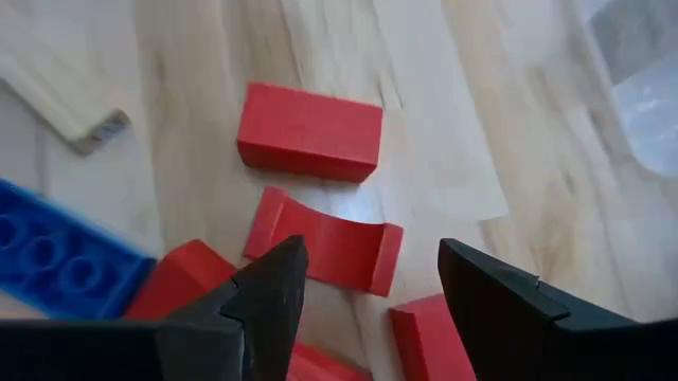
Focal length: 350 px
A person faces the camera. To push the smooth red rounded-end block seen at x=192, y=270 toward the blue block seen at x=74, y=273, which way should they slide it, their left or right?
1: right 2: left
1
Which way would a fan aimed from the blue block seen at x=74, y=273 at the smooth red rounded-end block seen at x=192, y=270 push the air, right or left as seen by the camera?
1: right 2: left
1
